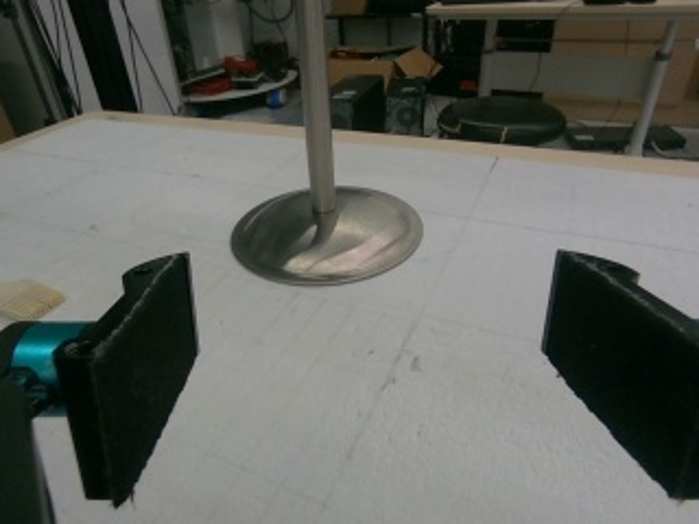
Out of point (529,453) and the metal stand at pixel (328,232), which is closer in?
point (529,453)

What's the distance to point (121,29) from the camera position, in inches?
57.3 in

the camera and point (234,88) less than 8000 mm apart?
yes

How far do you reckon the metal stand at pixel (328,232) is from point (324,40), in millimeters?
130 mm

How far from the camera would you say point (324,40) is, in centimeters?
29.3 cm

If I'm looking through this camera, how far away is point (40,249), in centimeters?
37.0 cm

